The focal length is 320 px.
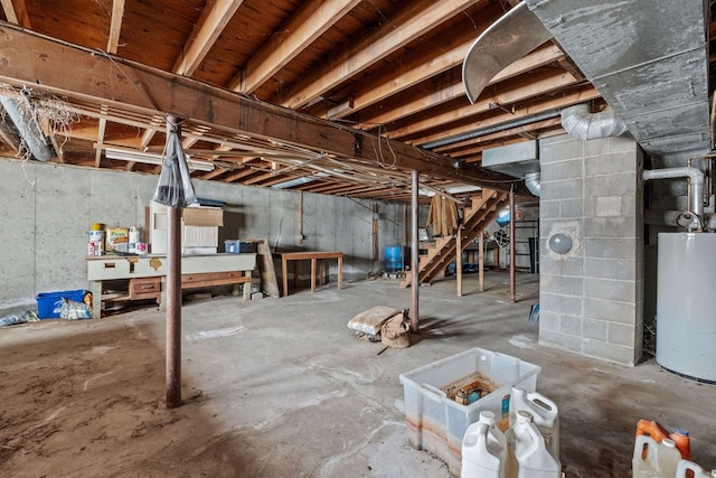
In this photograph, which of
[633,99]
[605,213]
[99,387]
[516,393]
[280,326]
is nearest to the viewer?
[516,393]

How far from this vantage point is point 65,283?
430 centimetres

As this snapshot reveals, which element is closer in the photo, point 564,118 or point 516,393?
point 516,393

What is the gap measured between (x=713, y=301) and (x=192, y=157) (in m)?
5.03

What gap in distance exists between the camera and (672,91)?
158cm

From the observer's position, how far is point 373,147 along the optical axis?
10.1 feet

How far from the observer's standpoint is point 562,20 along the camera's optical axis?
108cm

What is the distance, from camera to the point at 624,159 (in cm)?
264

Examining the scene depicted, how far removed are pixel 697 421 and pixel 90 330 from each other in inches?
203

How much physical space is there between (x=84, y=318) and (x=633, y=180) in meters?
6.00

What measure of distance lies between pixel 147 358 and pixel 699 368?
4.30m

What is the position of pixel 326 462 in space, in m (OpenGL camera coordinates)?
(-0.15, -1.04, -1.48)

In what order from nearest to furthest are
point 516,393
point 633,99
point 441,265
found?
point 516,393 < point 633,99 < point 441,265

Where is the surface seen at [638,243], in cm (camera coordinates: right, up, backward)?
(233, -4, -263)

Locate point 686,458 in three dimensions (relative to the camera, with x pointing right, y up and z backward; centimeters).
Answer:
(111, -74, -107)

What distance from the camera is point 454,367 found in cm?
179

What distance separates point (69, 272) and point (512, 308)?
20.3 ft

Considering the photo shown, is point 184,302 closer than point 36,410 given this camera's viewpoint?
No

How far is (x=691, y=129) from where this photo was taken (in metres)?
2.07

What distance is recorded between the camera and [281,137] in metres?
2.42

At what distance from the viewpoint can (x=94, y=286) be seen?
3922 millimetres

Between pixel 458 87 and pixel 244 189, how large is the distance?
185 inches
